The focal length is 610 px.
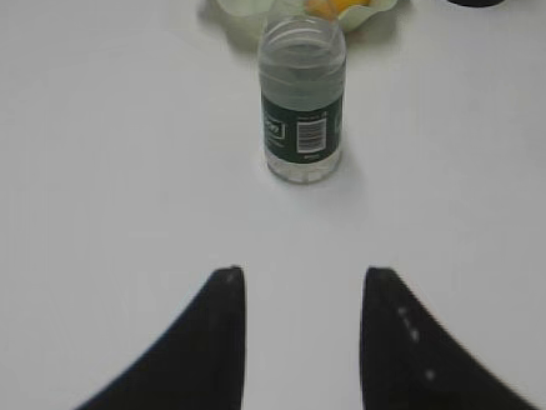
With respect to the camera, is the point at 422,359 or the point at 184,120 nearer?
the point at 422,359

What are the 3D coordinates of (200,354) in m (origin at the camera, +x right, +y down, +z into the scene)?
(-0.010, 0.021, 0.088)

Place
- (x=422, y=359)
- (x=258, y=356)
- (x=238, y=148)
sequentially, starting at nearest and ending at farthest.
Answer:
(x=422, y=359), (x=258, y=356), (x=238, y=148)

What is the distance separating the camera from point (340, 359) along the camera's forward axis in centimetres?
36.9

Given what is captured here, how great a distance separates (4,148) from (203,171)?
0.526ft

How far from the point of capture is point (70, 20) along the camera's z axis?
0.597 metres

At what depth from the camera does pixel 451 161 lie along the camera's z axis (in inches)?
18.31

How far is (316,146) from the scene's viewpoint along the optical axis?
0.425 metres

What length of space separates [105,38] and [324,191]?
27.7 cm

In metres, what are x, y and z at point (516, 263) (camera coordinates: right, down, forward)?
(0.160, 0.038, 0.407)

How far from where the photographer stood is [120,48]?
56.7 cm

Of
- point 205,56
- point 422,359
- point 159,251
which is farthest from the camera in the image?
point 205,56

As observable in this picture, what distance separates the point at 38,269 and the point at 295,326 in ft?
0.571

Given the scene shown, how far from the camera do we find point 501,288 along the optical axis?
395 mm

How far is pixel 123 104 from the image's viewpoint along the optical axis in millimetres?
517

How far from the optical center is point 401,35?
0.568m

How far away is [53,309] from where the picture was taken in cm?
39.6

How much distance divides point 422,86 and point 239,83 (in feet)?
0.523

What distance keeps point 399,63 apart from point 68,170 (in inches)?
11.66

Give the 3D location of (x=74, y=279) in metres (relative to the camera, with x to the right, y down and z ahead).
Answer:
(-0.128, 0.047, 0.410)

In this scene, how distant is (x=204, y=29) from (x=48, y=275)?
0.938ft

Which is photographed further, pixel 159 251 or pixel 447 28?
pixel 447 28

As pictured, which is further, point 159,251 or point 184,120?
point 184,120
